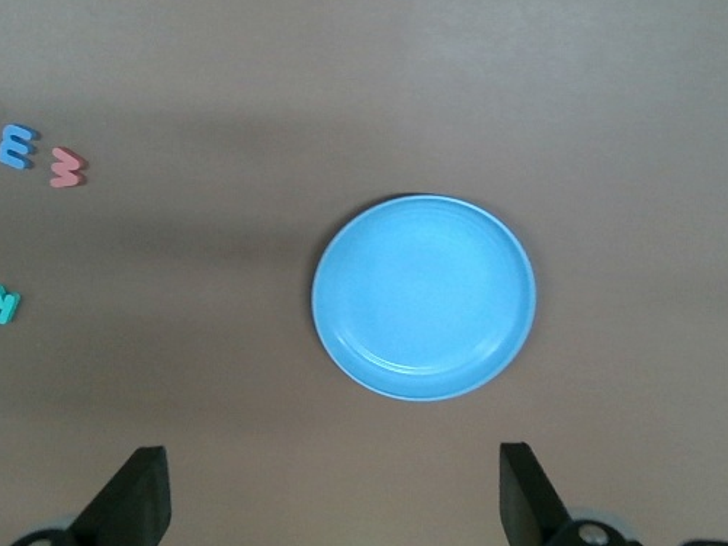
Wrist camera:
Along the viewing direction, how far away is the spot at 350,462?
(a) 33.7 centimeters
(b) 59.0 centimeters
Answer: (b)
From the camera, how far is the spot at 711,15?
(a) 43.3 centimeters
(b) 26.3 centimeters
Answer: (a)
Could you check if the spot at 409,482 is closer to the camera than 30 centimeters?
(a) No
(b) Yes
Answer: (a)
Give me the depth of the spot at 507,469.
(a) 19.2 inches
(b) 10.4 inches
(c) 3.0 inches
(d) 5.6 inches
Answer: (d)
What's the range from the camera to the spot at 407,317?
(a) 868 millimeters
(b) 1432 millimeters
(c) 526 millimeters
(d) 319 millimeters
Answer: (c)
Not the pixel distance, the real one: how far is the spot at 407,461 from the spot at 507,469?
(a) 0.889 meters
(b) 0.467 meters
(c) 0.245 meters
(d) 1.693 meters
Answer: (b)
